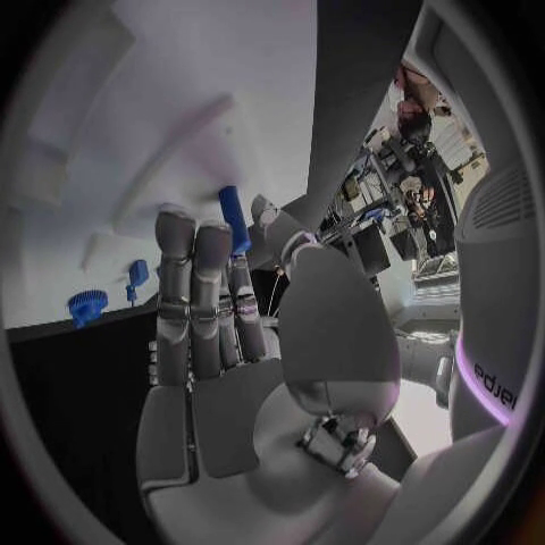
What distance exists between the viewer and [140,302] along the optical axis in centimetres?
26.3

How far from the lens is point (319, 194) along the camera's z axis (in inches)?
9.54

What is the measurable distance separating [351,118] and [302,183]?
0.09 metres

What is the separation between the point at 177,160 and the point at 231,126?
1.41 inches

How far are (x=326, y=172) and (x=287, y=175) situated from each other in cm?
6.9

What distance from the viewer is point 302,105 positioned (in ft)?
0.26

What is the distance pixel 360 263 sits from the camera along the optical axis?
101.0cm

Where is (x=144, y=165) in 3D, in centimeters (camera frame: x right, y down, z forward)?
(-7.0, -4.9, 6.1)

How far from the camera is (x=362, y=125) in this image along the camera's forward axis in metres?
0.11

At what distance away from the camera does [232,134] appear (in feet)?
0.26

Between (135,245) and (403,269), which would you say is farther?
(403,269)

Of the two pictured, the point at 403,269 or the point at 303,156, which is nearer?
the point at 303,156

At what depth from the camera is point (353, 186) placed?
95.4 cm

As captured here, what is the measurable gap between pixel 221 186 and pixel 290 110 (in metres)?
0.07

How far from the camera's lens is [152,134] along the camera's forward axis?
51 mm

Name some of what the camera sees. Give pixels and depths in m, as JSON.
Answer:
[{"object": "small blue cylindrical peg", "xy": [233, 219], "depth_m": 0.111}]

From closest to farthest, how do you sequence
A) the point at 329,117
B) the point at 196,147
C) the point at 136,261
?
the point at 196,147, the point at 329,117, the point at 136,261

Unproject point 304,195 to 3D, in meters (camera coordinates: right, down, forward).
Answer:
(0.056, -0.094, 0.220)
